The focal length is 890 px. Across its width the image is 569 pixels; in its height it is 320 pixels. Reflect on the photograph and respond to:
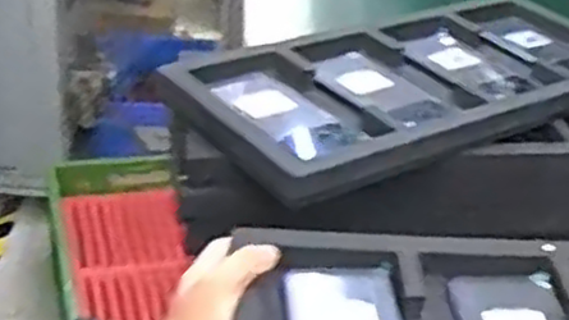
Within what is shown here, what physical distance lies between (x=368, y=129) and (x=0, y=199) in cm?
184.1

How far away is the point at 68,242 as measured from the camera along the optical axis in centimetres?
201.6

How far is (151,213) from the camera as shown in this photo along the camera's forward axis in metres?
2.02

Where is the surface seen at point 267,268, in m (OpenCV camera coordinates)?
(-0.011, 0.071, 0.583)

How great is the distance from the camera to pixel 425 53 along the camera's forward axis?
0.90m

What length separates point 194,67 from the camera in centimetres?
81.8

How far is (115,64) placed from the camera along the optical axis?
2.36 metres

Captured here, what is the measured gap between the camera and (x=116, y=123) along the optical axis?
2.49 meters

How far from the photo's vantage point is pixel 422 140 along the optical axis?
73.2 cm

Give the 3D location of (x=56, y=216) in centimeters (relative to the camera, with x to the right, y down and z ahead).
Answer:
(-50.7, 12.8, 201.2)

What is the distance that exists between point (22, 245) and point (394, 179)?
1.50 m

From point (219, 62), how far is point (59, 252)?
1.32 m

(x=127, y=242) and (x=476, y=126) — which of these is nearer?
(x=476, y=126)

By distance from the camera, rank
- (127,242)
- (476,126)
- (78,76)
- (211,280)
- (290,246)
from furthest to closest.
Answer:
(78,76) > (127,242) > (476,126) > (290,246) > (211,280)

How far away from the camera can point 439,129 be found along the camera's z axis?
0.74 m

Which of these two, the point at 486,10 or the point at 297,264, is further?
the point at 486,10

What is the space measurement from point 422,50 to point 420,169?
196 mm

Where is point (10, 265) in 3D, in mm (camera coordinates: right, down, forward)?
(-616, 239, 2033)

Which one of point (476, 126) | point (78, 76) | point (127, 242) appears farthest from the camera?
point (78, 76)

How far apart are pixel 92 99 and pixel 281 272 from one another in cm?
182.3

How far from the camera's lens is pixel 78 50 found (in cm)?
221.7

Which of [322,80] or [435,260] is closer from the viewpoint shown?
[435,260]

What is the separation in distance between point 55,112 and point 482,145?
1.75 meters
